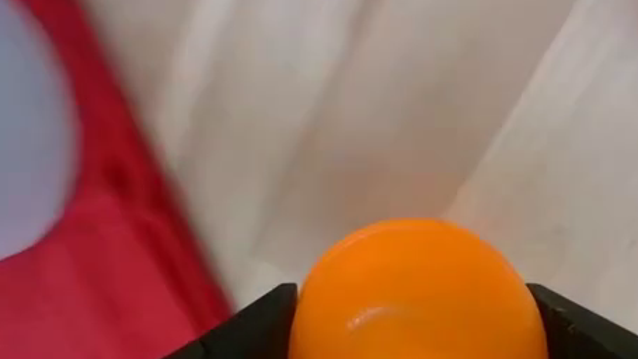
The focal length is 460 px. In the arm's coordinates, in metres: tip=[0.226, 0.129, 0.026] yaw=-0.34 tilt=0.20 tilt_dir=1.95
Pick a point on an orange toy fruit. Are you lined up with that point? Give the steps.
Orange toy fruit: pixel (418, 342)
Spot straight below the gripper: (413, 307)
Gap right in the image ≈ 0.003 m
Gap up in the image ≈ 0.006 m, ignoring height (the point only appears below the landing spot because of the viewpoint)
Image right, in the arm's axes = (cos(yaw), sin(yaw)) = (cos(-0.34), sin(-0.34)) = (0.943, -0.333)
Image up, in the arm's axes = (-sin(yaw), cos(yaw)) = (0.333, 0.943)
Move = gap right × image right + gap up × image up = 0.003 × (0.943, -0.333) + 0.006 × (0.333, 0.943) = (0.005, 0.005) m
New position = tip + move = (0.226, 0.129) + (0.005, 0.005) = (0.231, 0.134) m
Distance to move = √(0.005² + 0.005²) = 0.007 m
Lined up (within 0.02 m)? 0.007 < 0.02, so yes
